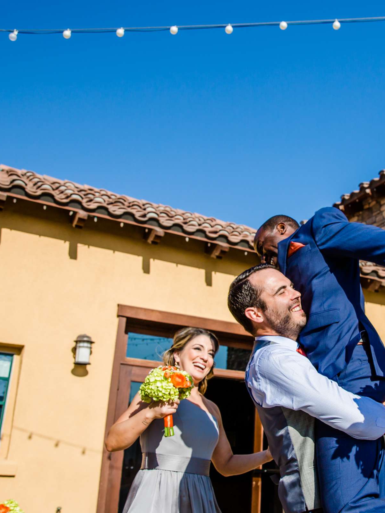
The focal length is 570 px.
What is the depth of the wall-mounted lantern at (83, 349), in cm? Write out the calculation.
Endpoints: (84, 334), (82, 364)
Actual span ≈ 31.0 cm
Apparent span = √((84 − 82)² + (364 − 334)²) = 30 px
Distance = focal length × actual span / apparent span = 570 × 31.0 / 30 = 589.0 cm
